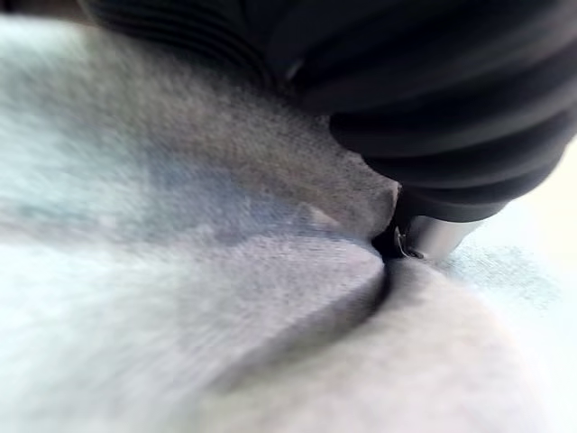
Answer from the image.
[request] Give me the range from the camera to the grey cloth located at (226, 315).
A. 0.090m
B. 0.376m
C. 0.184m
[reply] A.
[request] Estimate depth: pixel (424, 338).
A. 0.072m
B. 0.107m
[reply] A.
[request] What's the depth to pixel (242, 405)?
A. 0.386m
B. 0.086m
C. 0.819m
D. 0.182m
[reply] B.
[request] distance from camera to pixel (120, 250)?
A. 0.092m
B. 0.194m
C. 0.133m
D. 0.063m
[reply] D.
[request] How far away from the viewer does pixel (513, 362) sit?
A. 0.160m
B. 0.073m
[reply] B.
